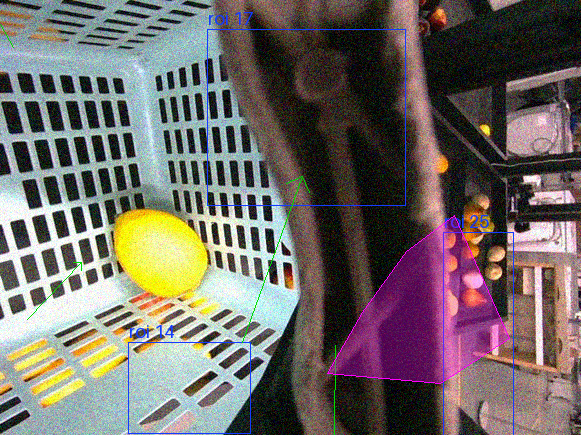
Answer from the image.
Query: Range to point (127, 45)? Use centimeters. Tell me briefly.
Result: It's about 26.8 cm away.
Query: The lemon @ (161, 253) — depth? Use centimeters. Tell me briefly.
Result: It's 29.0 cm away.
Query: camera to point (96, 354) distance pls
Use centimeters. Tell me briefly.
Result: I'd say 25.3 cm.
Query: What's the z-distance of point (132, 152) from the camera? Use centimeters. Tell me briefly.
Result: Roughly 31.1 cm from the viewpoint.
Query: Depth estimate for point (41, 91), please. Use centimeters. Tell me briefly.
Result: Close to 25.1 cm.
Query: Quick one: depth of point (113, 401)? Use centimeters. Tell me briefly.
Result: Looks like 21.8 cm.
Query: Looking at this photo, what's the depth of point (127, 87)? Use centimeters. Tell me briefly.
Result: About 30.3 cm from the camera.
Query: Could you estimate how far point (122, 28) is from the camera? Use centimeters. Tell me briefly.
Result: It's about 23.3 cm away.
